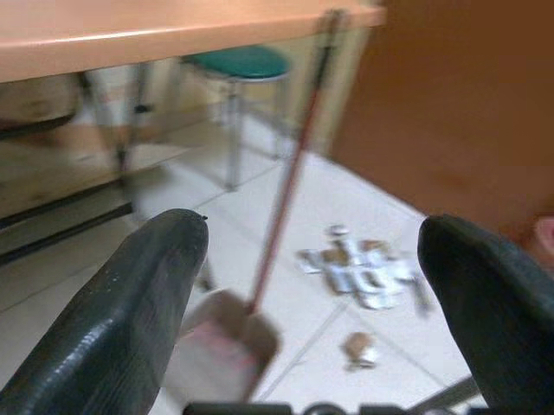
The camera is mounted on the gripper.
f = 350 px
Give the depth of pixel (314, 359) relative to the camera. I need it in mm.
861 mm
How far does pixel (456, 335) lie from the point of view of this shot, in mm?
84 mm
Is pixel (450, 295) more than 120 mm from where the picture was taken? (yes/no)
no
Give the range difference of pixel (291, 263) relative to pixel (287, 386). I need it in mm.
264 mm
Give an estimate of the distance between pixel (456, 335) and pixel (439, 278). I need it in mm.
14 mm
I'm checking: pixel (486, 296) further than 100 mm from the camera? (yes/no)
no
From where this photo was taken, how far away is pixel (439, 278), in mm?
91 mm
